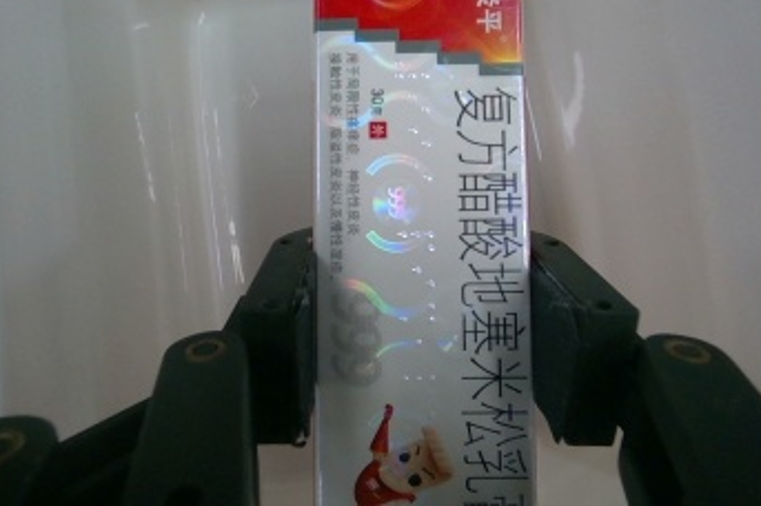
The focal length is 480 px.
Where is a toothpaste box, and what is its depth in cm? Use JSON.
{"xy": [422, 234], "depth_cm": 8.7}
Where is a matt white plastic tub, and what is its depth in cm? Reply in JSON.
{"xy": [127, 78], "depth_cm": 21.9}
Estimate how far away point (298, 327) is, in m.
0.074
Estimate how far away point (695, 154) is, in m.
0.231
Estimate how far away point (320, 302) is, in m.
0.087
